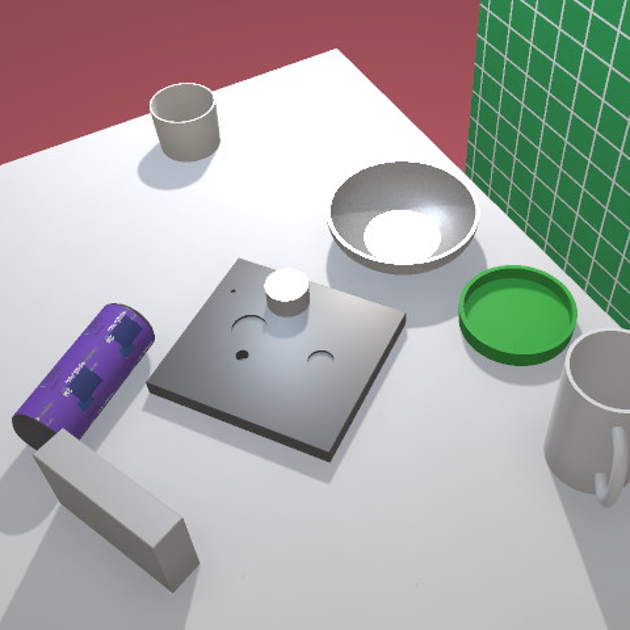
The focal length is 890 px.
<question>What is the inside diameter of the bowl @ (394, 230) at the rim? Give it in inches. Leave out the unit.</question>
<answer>5.5</answer>
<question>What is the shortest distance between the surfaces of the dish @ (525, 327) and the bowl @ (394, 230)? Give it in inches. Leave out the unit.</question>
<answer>1.0</answer>
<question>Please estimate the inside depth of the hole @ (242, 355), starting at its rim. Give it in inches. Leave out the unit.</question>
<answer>0.5</answer>
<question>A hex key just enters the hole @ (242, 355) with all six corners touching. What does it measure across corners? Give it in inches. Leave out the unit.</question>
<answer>0.5</answer>
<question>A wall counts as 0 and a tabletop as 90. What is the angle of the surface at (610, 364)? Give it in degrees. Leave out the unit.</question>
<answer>0</answer>
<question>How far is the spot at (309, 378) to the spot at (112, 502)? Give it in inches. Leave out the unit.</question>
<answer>8.0</answer>
